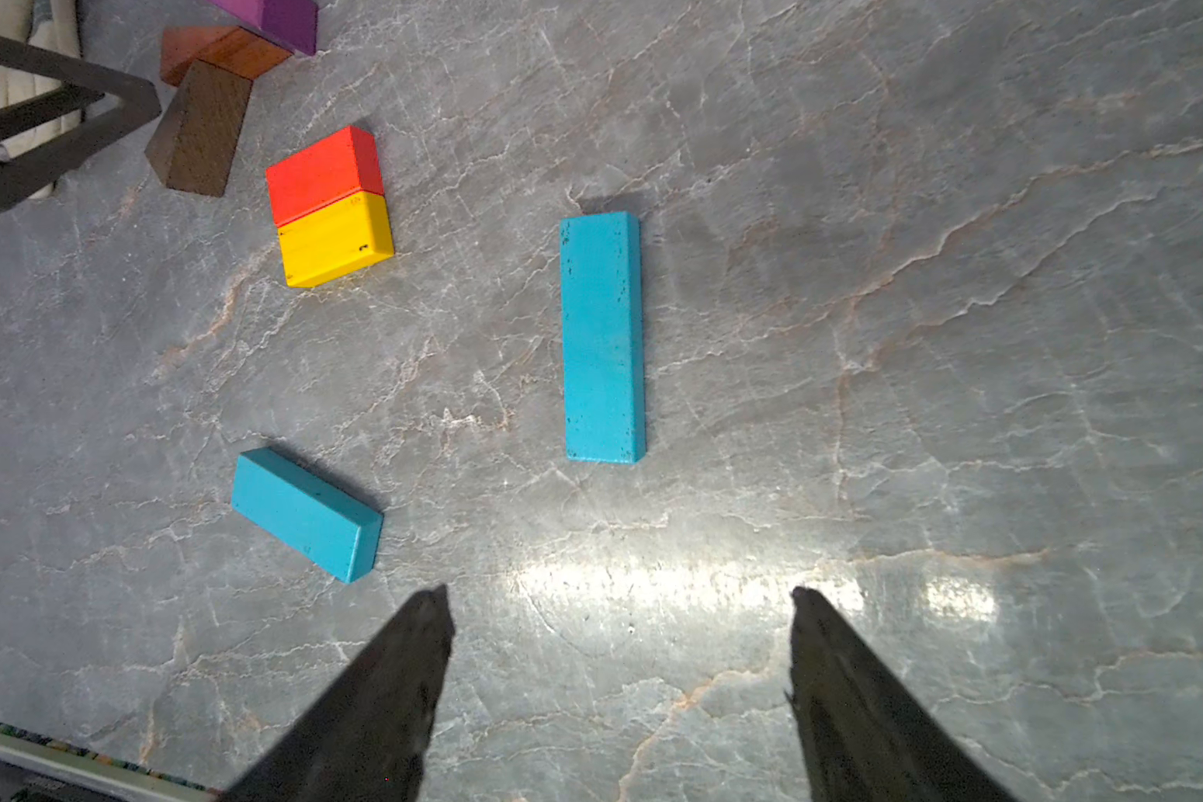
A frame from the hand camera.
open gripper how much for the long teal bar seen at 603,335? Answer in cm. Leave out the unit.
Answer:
3.2
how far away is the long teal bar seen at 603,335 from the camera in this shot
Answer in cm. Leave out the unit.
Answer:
20.3
